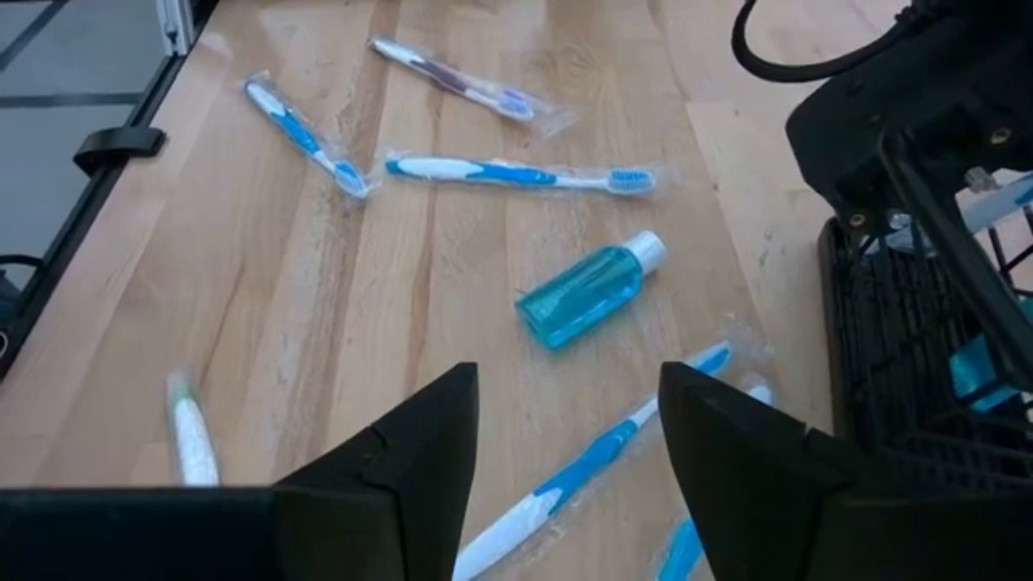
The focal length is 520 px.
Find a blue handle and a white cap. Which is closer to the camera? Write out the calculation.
Blue handle: at (604, 451), depth ≈ 24.6 cm
White cap: at (648, 247), depth ≈ 29.4 cm
Compare the depths: 24.6 < 29.4
Answer: blue handle
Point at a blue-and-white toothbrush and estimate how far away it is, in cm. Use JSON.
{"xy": [260, 89], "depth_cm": 41.2}
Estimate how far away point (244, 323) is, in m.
0.297
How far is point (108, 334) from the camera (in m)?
0.295
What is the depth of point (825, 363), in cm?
27.3
